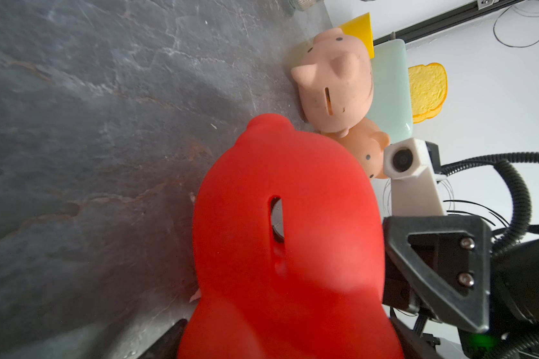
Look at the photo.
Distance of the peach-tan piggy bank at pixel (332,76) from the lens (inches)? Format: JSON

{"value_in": 10.1}

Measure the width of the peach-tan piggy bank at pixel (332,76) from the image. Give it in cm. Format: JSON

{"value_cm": 9.2}

